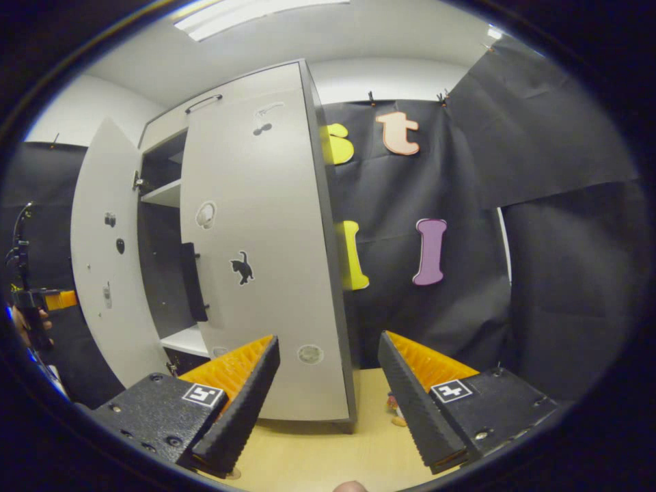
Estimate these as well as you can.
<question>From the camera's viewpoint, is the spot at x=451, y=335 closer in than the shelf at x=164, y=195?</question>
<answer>No</answer>
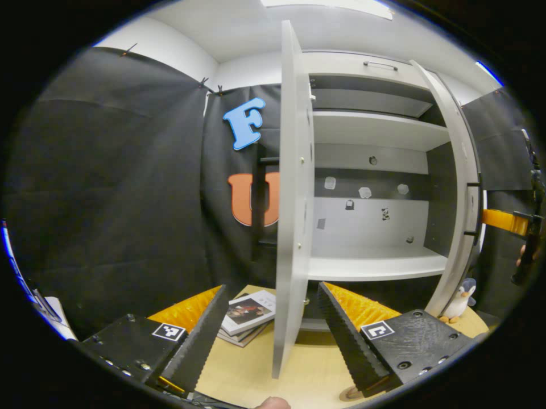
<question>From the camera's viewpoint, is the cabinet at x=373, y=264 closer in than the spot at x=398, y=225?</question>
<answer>Yes</answer>
